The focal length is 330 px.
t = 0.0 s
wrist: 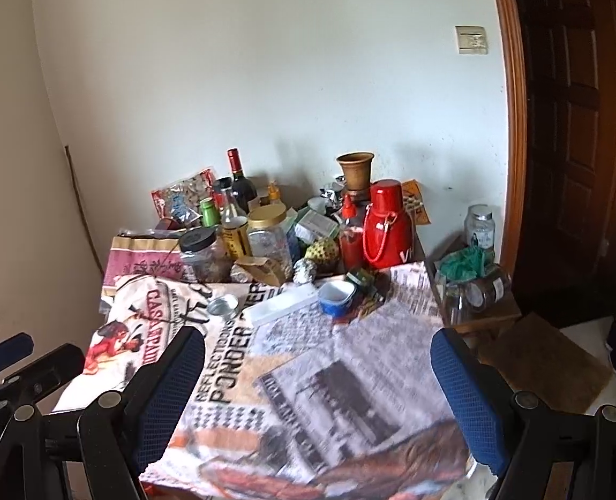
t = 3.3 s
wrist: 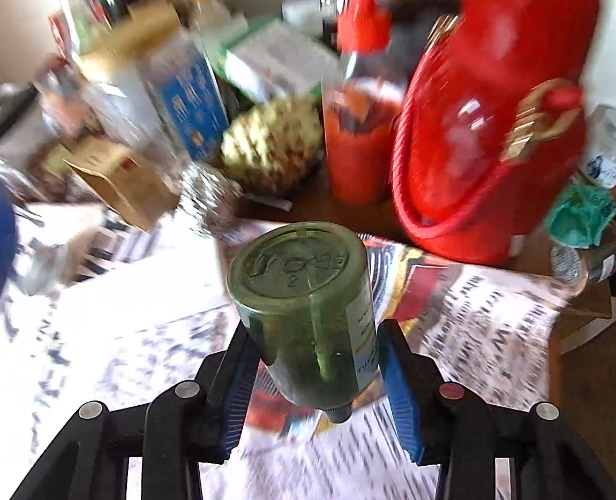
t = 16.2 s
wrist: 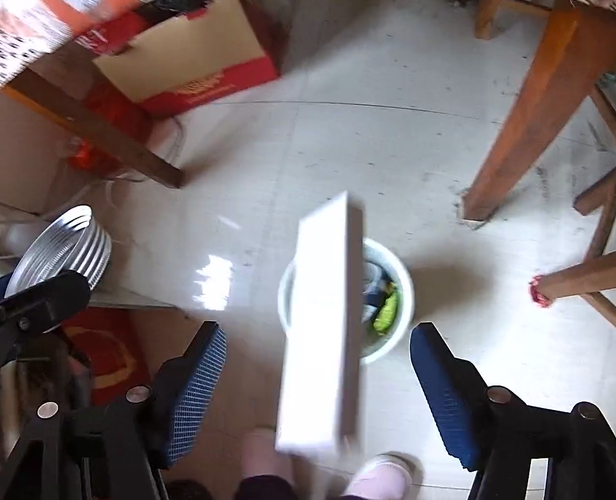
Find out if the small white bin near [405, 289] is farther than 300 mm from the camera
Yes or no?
Yes
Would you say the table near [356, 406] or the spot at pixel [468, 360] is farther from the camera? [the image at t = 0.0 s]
table near [356, 406]
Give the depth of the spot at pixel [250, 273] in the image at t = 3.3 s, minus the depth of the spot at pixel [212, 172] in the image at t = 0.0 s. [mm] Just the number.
-888
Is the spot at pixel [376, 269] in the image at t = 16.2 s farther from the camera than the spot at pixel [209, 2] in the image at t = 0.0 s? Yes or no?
No
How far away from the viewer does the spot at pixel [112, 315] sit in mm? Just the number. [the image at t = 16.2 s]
650
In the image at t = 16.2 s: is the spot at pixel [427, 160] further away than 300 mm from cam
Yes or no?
Yes
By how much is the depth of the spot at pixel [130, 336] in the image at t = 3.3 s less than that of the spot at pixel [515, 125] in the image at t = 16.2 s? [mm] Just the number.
43
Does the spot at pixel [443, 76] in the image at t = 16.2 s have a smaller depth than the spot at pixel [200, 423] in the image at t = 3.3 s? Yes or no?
No
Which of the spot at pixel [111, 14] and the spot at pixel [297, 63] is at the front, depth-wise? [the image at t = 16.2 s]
spot at pixel [111, 14]
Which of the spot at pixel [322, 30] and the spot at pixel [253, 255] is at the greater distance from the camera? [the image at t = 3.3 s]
spot at pixel [322, 30]
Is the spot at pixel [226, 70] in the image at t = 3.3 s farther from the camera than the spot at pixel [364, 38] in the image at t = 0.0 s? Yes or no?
No
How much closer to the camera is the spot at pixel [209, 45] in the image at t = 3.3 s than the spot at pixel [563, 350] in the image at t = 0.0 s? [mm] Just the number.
387
